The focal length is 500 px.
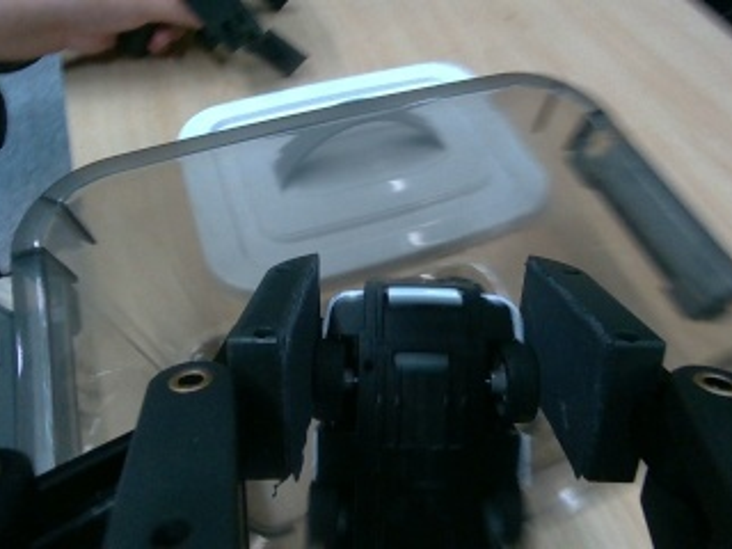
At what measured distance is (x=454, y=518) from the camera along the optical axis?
90 mm

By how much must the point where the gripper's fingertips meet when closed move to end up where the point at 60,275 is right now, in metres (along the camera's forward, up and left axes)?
(0.064, 0.006, 0.118)

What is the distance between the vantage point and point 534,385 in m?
0.09

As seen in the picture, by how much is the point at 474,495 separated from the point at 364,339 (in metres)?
0.04

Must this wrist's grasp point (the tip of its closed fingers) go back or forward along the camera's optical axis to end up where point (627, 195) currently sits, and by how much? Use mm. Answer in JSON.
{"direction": "forward", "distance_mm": 96}

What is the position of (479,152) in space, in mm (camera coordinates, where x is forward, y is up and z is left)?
(372, 92, -85)

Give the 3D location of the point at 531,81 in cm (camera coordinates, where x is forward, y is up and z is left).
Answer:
(22.5, 8.8, -7.6)

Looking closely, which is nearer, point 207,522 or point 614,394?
point 207,522

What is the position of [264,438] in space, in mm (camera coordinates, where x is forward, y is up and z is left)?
(74, -24, 15)

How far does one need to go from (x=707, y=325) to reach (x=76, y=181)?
240mm

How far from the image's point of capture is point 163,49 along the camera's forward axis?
0.41 meters

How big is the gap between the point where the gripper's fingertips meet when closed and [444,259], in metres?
0.21

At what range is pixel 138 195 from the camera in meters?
0.20

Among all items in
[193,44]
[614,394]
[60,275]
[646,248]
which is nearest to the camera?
[614,394]

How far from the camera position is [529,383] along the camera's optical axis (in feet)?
0.30

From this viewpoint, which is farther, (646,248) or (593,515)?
(593,515)

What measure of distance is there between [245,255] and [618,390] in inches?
10.54

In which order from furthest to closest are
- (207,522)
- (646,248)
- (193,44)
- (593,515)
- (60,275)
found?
1. (193,44)
2. (593,515)
3. (646,248)
4. (60,275)
5. (207,522)

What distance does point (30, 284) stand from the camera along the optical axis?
16.6 centimetres

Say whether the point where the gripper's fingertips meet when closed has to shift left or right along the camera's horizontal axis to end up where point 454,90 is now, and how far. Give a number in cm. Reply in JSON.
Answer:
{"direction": "right", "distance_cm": 2.9}

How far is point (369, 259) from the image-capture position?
0.32 m

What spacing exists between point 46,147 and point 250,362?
1.39 m

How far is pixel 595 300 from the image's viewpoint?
8.2cm

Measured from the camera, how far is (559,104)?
0.744ft

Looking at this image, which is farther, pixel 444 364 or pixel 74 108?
pixel 74 108

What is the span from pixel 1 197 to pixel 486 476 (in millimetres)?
1338

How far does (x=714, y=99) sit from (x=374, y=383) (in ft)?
1.58
